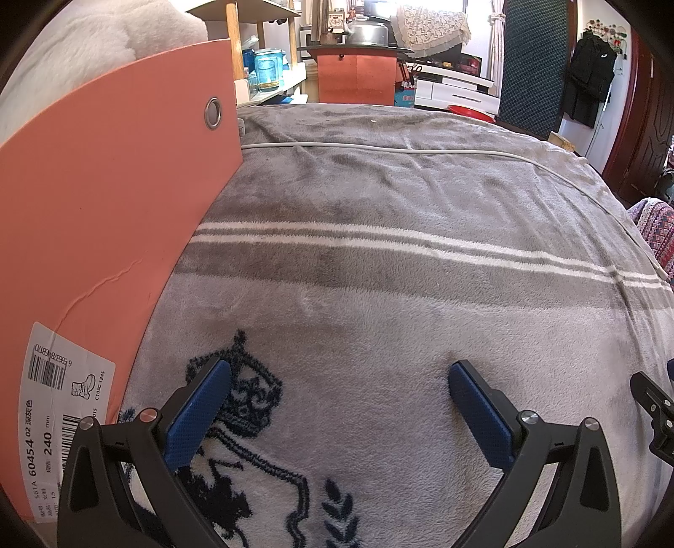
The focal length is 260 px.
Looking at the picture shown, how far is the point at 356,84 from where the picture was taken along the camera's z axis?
3.622ft

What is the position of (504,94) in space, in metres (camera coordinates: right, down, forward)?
(1.462, -1.583, 1.409)

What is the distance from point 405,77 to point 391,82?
0.088 m

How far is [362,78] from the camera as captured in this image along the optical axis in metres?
1.066

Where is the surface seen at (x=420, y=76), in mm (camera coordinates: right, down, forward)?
(637, -1496, 1392)

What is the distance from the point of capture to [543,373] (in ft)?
0.331

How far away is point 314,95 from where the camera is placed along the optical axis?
1.187 m

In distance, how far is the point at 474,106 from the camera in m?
1.443

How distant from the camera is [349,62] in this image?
994 mm

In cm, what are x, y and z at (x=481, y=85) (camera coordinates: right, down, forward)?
(113.0, -149.2, 131.5)

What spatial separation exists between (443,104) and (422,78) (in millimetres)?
259

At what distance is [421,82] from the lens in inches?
55.46

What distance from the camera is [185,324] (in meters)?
0.131

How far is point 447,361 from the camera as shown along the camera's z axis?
114mm
